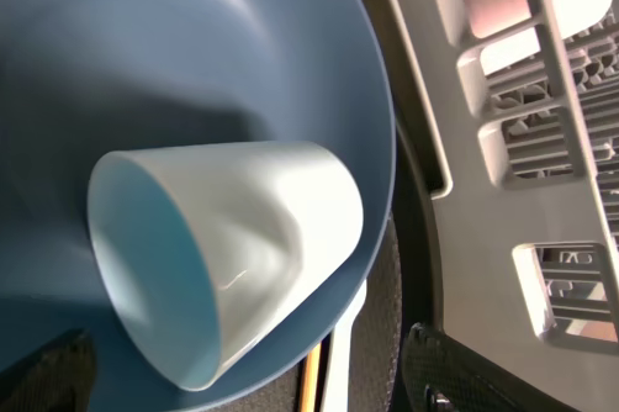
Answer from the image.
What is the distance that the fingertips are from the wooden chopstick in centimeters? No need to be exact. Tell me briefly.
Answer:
It measures 12 centimeters.
